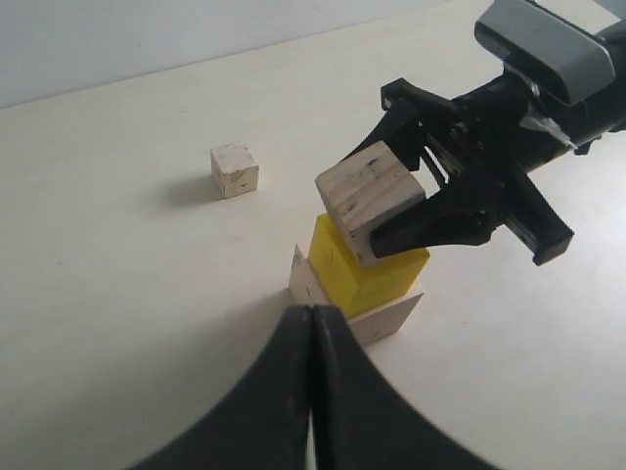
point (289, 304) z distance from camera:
452 millimetres
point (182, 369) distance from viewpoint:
405 millimetres
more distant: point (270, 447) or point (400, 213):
Point (400, 213)
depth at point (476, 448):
396 millimetres
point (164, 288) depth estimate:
446 millimetres
